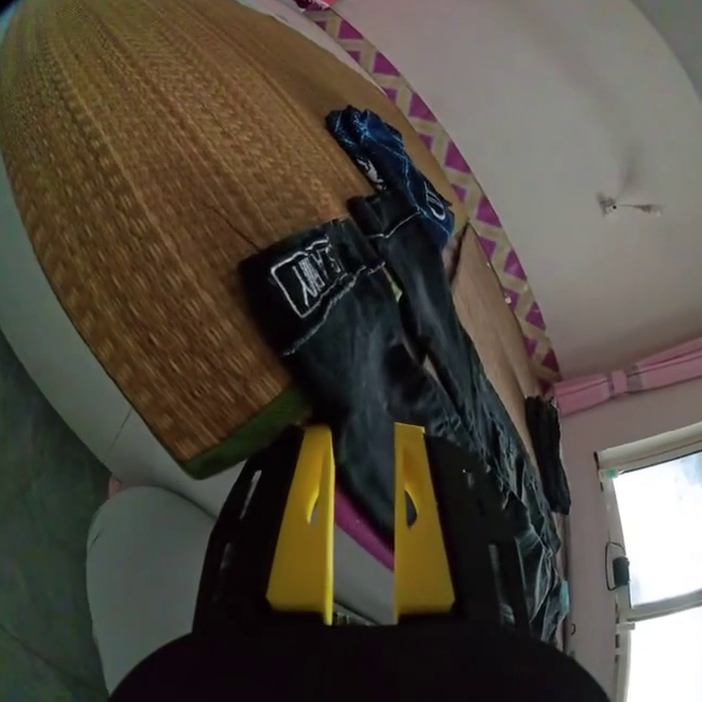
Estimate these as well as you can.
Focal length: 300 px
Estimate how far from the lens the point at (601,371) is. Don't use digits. Eighty-nine inches
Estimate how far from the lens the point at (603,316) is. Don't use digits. Eighty-two inches
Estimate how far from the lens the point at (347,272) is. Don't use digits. Thirteen inches
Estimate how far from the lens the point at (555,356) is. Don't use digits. Ninety-six inches
